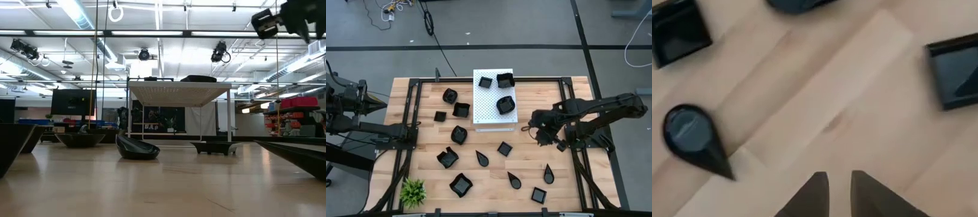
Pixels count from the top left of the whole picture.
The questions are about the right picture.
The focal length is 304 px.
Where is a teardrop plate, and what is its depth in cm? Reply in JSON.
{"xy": [693, 140], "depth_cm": 27.1}
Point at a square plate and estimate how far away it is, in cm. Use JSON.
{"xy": [967, 68], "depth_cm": 26.3}
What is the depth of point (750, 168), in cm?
28.0
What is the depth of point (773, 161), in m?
0.280
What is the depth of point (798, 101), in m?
0.284
